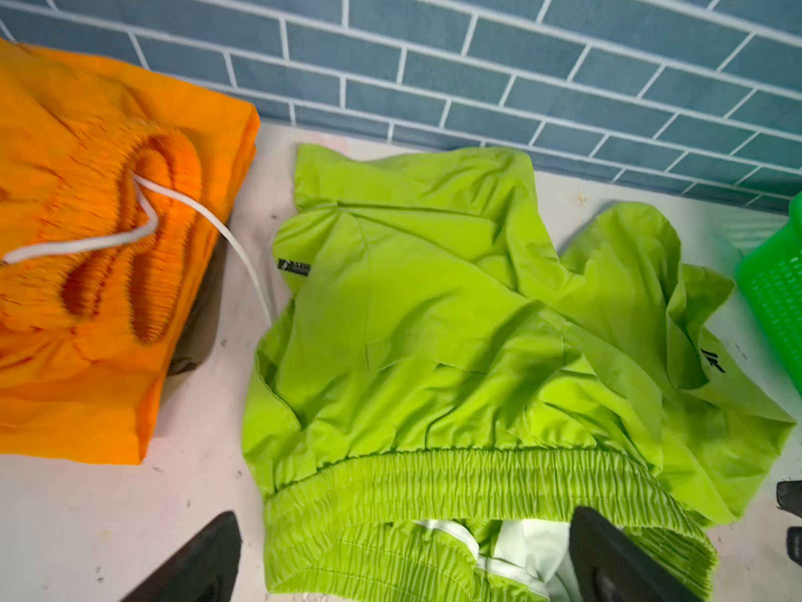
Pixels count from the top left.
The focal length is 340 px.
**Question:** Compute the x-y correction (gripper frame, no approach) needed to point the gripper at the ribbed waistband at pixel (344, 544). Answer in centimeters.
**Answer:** Move 4.1 cm to the left and 15.2 cm down.

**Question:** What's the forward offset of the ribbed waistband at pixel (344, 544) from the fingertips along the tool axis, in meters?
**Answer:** About 0.090 m along the axis.

